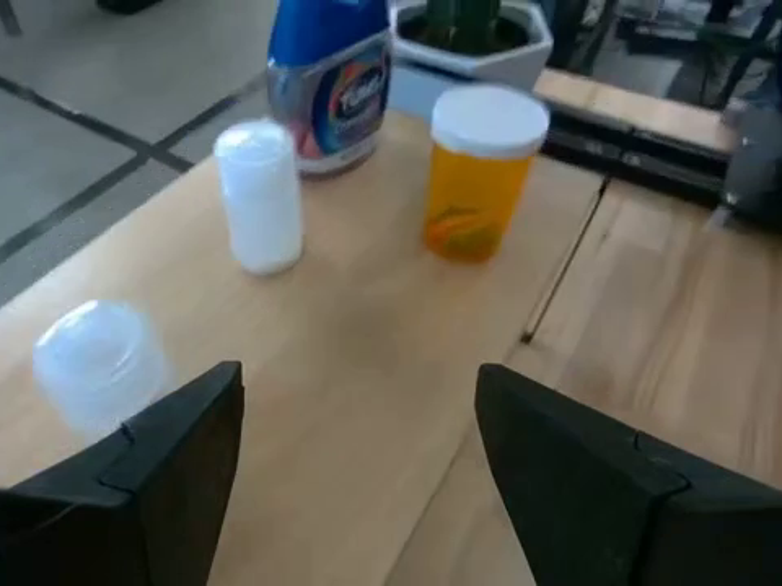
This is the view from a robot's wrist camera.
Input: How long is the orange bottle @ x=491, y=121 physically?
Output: 7.6 cm
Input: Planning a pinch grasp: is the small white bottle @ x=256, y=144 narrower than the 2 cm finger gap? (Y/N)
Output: N
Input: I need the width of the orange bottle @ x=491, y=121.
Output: 3.9 cm
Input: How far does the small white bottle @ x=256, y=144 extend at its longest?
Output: 6.5 cm
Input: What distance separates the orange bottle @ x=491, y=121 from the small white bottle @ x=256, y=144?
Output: 9.4 cm
